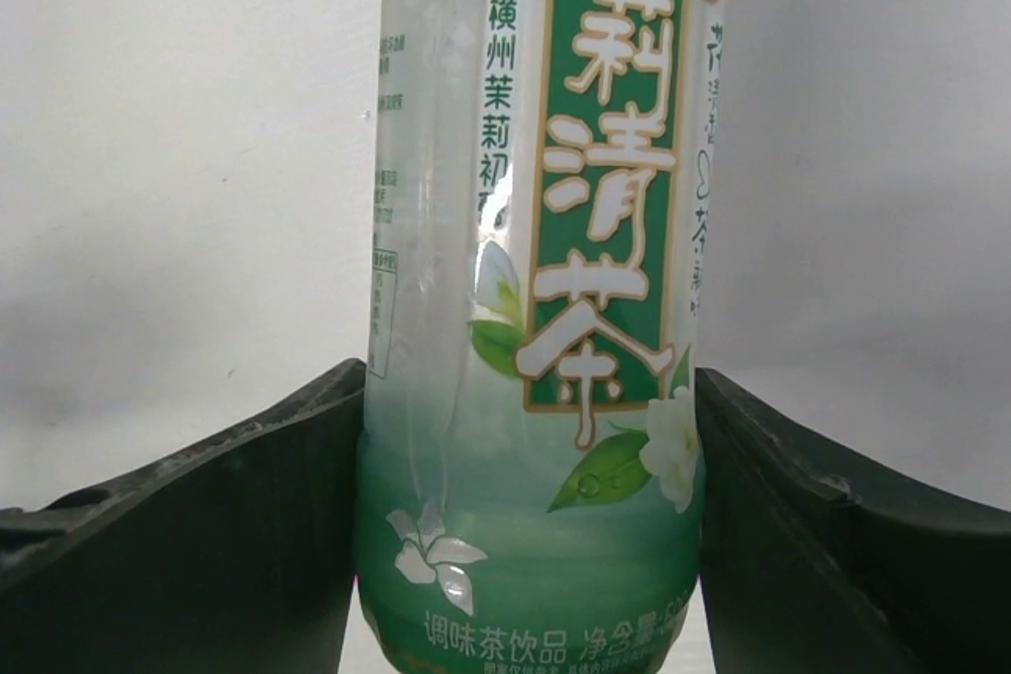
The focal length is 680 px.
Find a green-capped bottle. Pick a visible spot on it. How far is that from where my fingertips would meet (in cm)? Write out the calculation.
Where the fingertips would meet: pixel (528, 379), depth ≈ 14.9 cm
Green-capped bottle: pixel (552, 25), depth ≈ 9.4 cm
Ahead = object depth - fingertip depth = 9.4 - 14.9 = -5.5 cm
Right of the fingertips ≈ 0.4 cm
Down from the fingertips ≈ -5.6 cm
Distance = √(ahead² + right² + down²) = √((-5.5)² + 0.4² + (-5.6)²) = 7.9 cm
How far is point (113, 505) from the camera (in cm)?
6.9
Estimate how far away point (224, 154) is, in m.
0.259
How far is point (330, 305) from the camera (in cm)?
25.0
